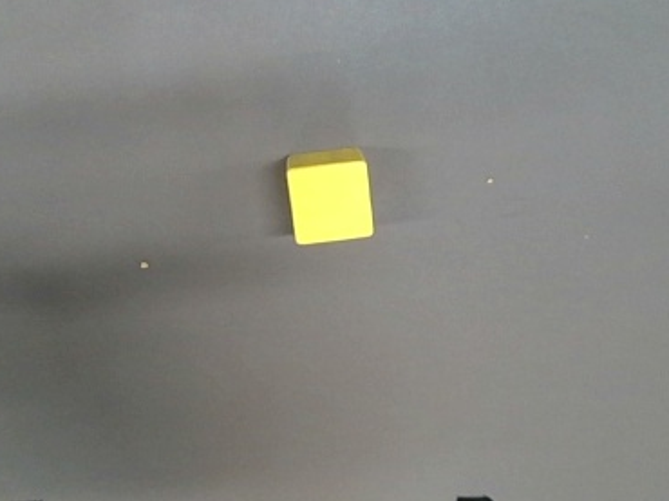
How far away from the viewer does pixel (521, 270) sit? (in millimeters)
501
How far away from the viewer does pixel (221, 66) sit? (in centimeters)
44.7
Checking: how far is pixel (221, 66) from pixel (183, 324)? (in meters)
0.185
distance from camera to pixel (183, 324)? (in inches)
19.8
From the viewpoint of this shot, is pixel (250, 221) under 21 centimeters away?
No.
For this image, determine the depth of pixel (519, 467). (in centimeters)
55.4
